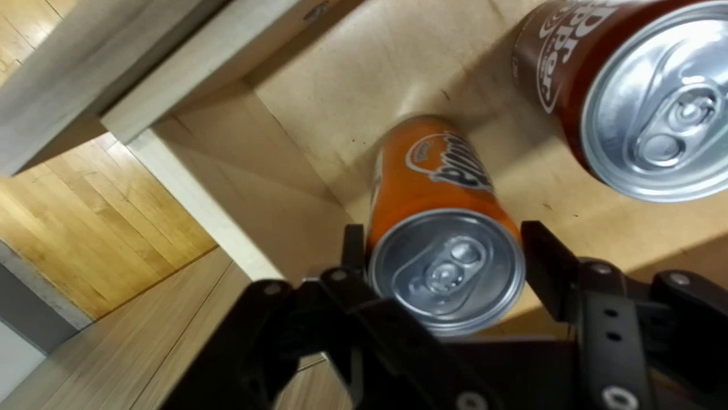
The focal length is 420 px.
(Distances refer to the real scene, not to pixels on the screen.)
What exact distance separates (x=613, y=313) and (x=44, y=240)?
160.6 centimetres

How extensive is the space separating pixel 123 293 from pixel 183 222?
0.395 meters

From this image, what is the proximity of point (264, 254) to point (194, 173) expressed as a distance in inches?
1.68

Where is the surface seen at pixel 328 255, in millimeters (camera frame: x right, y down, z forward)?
(-20, 27, 221)

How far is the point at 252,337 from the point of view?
95mm

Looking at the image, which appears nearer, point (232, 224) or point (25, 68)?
point (25, 68)

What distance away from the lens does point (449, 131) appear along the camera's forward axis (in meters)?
0.207

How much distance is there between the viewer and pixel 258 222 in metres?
0.179

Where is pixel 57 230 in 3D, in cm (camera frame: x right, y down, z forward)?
(-94.4, 7.7, 127.4)

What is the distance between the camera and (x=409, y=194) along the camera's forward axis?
0.486 feet

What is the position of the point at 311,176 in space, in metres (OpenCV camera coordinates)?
(-0.032, -0.016, 0.243)

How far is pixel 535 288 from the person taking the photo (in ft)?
0.523

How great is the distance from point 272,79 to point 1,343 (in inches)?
62.90

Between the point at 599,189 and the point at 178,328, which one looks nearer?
the point at 599,189

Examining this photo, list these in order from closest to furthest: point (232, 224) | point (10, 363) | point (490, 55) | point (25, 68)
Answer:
1. point (25, 68)
2. point (232, 224)
3. point (490, 55)
4. point (10, 363)

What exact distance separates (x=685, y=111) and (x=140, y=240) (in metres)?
1.375

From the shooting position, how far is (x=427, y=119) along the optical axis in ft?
0.726

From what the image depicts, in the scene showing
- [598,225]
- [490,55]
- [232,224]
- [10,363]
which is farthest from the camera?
[10,363]

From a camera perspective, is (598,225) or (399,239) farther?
(598,225)

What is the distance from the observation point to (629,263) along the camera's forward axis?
0.821 feet

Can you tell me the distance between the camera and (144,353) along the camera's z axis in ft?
2.367

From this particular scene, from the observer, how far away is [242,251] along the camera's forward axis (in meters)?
0.171

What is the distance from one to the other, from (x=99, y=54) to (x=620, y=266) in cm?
27.7
